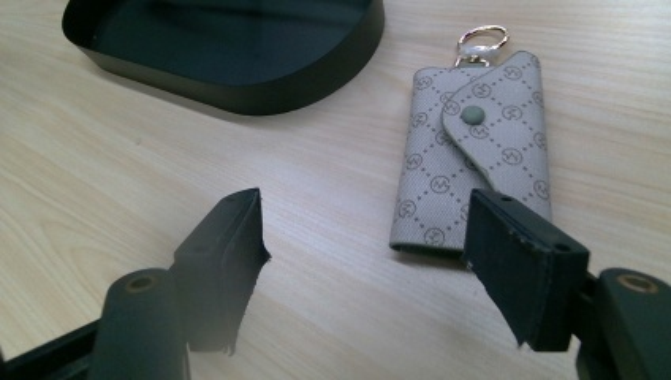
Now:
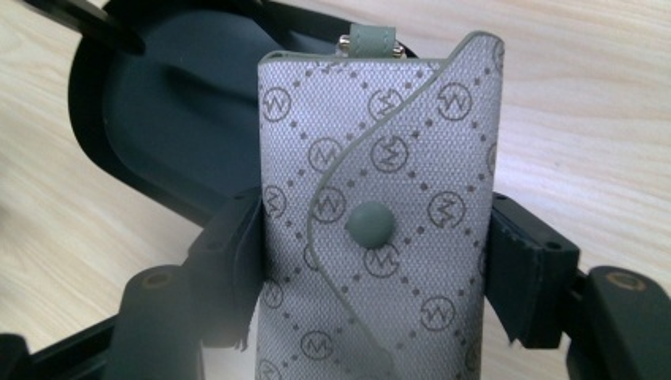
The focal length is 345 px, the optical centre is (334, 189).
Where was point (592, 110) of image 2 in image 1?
out of view
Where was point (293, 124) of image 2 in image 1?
moved
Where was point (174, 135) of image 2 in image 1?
[152, 39]
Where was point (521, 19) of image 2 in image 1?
out of view
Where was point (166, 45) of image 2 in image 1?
out of view
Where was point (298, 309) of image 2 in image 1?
moved
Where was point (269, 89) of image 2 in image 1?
moved
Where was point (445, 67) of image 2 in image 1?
moved
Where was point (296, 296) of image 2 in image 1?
moved
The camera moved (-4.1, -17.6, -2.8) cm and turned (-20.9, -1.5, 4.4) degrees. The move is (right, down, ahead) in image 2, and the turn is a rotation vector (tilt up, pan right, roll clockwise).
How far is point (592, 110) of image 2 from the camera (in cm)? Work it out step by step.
Same point in image 1: out of view, so can't triangulate
Depth ~ 19.0 cm
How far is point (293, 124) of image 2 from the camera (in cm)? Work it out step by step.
Same point in image 1: it moved, so can't triangulate
Depth ~ 7.8 cm
